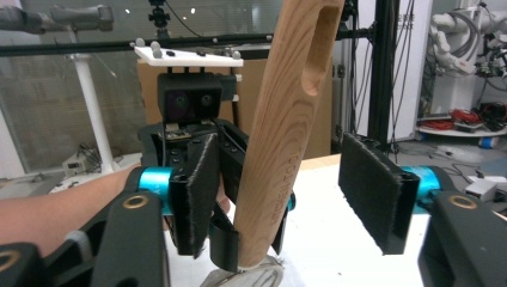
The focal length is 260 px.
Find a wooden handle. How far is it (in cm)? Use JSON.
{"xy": [309, 20], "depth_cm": 7.4}
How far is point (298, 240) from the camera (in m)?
0.399
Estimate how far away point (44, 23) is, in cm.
161.1
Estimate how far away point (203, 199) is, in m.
0.077
